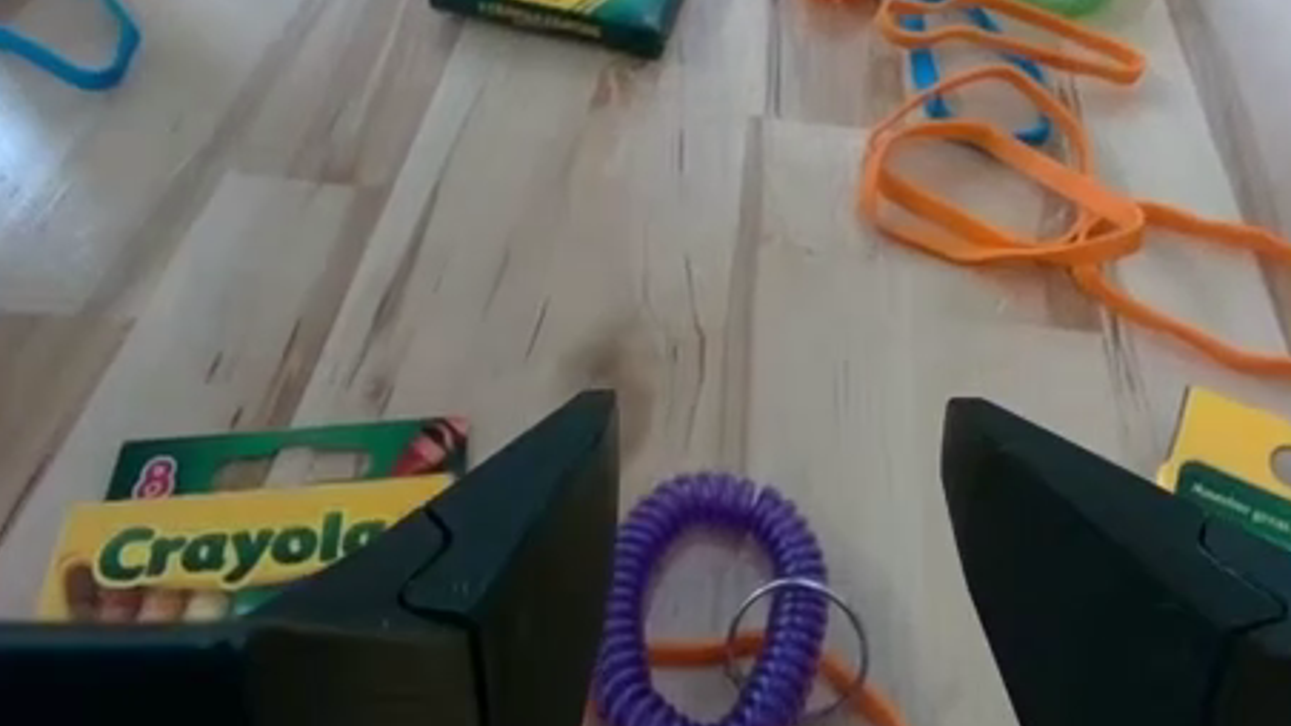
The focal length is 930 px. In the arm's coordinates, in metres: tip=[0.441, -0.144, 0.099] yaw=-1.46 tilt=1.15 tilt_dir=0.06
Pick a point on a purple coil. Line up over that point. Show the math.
Purple coil: pixel (701, 624)
Spot straight below the gripper: (714, 698)
Gap right in the picture ≈ -0.002 m
Gap up in the picture ≈ 0.013 m
Picture right, in the arm's axes = (cos(yaw), sin(yaw)) = (cos(-1.46), sin(-1.46)) = (0.111, -0.994)
Picture up, in the arm's axes = (-sin(yaw), cos(yaw)) = (0.994, 0.111)
Move = gap right × picture right + gap up × picture up = -0.002 × (0.111, -0.994) + 0.013 × (0.994, 0.111) = (0.013, 0.003) m
Goal = tip + move = (0.441, -0.144) + (0.013, 0.003) = (0.454, -0.141) m
Length of the move = √(0.013² + 0.003²) = 0.013 m
Already lined up (within 0.02 m)? 0.013 < 0.02, so yes
